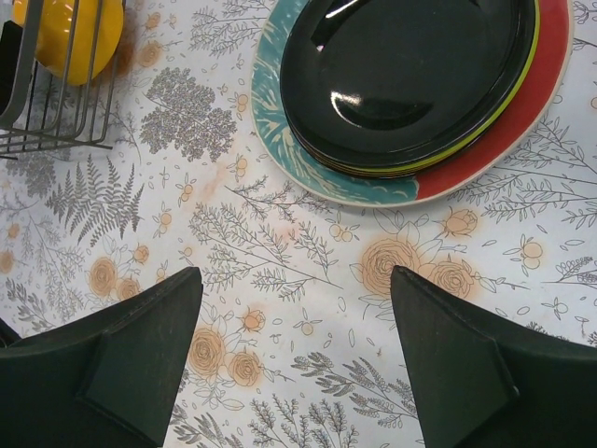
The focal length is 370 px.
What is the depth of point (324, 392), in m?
0.27
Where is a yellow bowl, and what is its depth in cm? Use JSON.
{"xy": [57, 16], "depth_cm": 33.6}
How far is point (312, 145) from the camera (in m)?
0.23
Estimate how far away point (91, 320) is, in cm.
9.0
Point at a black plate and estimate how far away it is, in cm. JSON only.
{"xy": [390, 81], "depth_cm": 22.4}
